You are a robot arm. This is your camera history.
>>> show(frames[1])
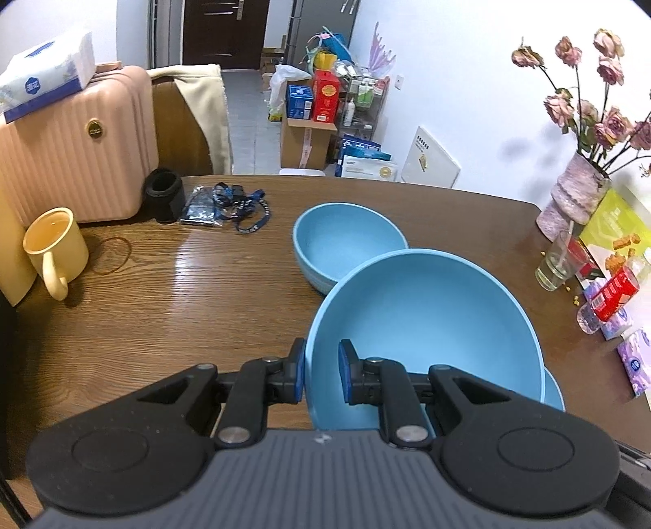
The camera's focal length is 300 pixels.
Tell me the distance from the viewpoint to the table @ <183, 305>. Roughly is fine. roughly 359mm
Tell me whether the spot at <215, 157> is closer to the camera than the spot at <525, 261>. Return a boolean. false
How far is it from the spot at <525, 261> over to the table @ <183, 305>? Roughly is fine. roughly 650mm
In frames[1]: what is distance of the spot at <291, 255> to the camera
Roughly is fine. roughly 447mm
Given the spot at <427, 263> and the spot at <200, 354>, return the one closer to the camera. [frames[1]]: the spot at <427, 263>
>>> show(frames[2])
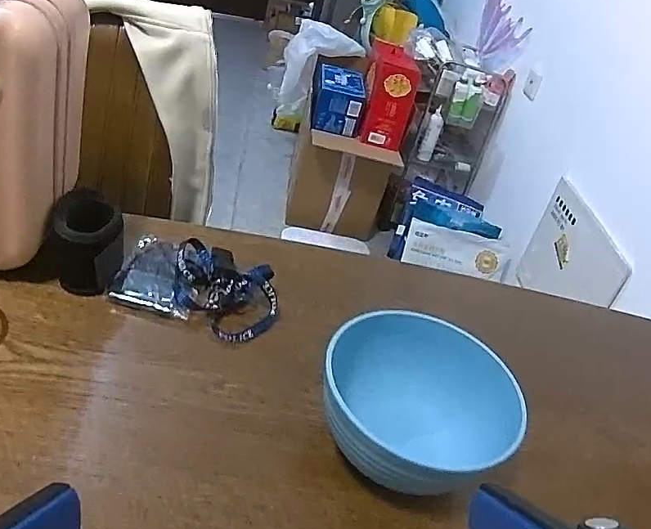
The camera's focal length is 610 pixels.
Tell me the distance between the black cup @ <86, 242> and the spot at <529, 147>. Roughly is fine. roughly 1614mm
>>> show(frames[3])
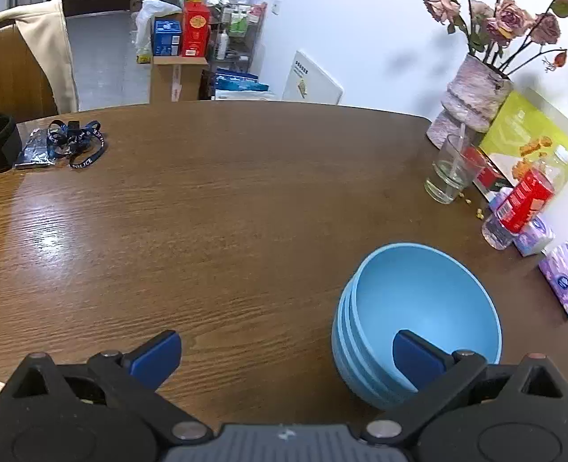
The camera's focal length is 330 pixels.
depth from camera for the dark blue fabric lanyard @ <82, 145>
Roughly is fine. roughly 416mm
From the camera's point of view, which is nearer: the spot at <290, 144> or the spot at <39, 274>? the spot at <39, 274>
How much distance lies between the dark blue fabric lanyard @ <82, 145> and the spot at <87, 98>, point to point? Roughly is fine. roughly 1950mm
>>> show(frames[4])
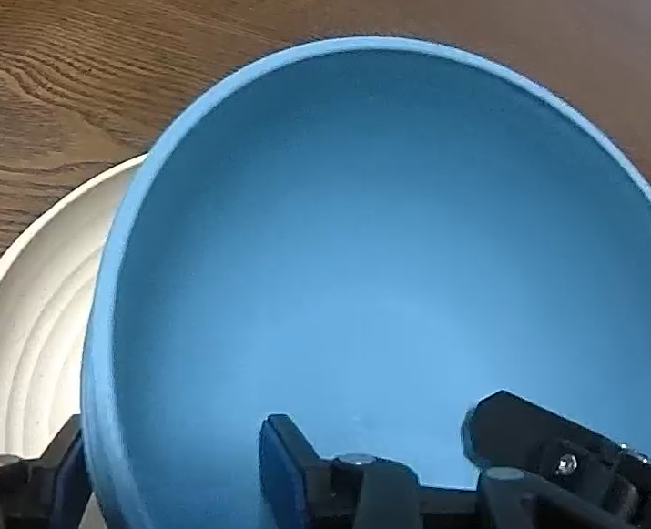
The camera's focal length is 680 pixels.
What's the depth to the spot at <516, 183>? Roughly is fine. roughly 176mm
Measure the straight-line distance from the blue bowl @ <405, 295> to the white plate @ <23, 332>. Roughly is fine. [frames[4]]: roughly 113mm
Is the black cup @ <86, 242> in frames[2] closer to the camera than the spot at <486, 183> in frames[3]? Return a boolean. true
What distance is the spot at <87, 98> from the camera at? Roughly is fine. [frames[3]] roughly 1862mm
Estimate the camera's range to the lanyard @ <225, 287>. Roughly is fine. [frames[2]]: roughly 532mm
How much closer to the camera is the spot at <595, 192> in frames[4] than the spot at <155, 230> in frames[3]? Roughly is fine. 197mm
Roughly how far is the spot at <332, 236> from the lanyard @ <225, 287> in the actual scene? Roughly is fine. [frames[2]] roughly 1619mm
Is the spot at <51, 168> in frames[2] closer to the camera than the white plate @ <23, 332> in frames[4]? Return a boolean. false
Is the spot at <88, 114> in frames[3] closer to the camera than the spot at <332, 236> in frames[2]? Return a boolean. true
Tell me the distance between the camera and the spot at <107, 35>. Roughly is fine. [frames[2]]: roughly 652mm
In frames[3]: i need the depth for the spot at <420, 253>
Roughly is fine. roughly 303mm
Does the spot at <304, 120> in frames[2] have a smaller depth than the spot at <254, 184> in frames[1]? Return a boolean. false
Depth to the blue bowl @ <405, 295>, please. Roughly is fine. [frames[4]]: roughly 185mm
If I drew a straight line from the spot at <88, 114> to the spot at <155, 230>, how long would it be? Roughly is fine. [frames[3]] roughly 304mm
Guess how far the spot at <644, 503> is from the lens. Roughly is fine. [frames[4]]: roughly 121mm
